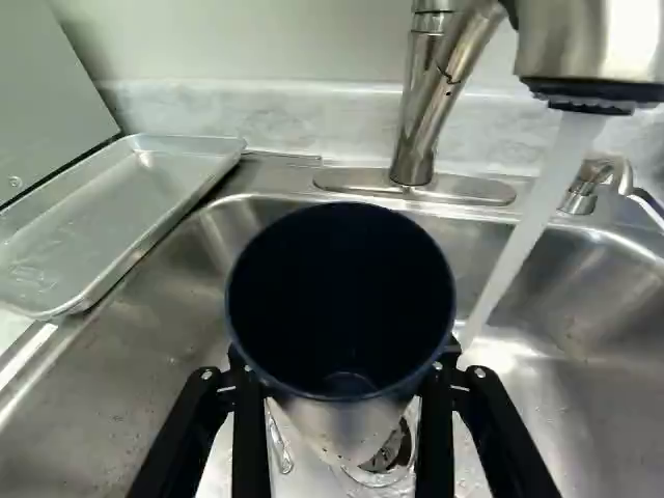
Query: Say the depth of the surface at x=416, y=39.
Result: 8.5 inches.
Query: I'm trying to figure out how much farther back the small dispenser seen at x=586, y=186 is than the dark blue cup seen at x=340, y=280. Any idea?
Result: 4.8 inches.
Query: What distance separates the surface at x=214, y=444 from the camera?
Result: 12.7 inches.
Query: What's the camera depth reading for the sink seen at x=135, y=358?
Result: 10.1 inches.
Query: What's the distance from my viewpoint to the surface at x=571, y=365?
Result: 13.2 inches.
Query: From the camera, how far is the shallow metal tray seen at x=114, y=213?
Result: 12.3 inches.
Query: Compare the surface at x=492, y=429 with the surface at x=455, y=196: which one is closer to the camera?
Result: The surface at x=492, y=429.
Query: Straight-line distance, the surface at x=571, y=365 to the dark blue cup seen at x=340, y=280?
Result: 15.4 inches.
